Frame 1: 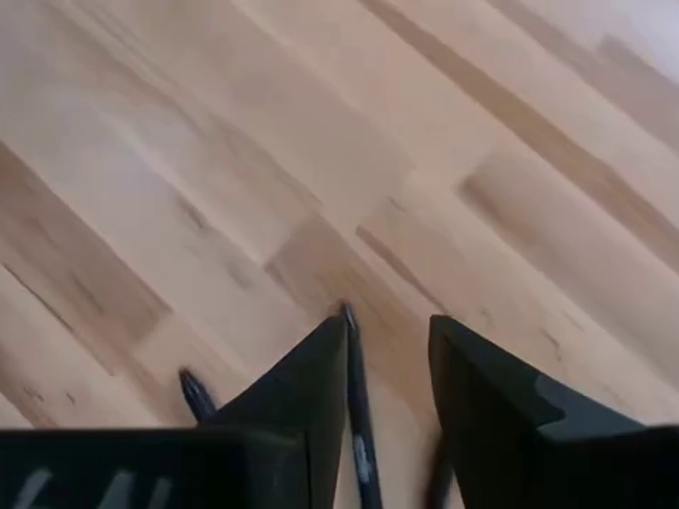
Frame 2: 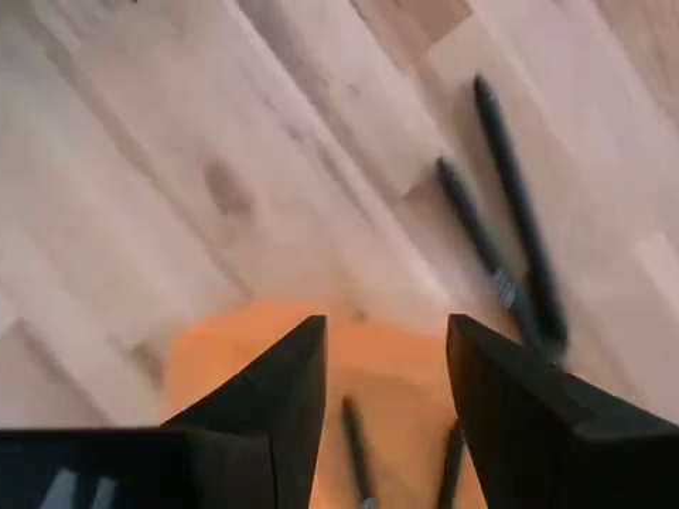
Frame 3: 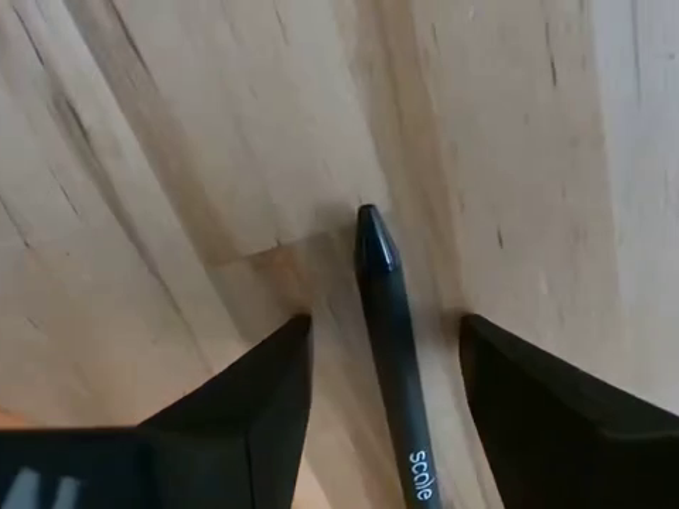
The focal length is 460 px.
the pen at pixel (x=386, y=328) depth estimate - 10.0 cm.
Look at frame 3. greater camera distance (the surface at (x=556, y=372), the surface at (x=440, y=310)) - The surface at (x=440, y=310).
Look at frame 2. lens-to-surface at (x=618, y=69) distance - 21.4 cm.
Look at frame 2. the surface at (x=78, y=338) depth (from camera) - 28.3 cm.
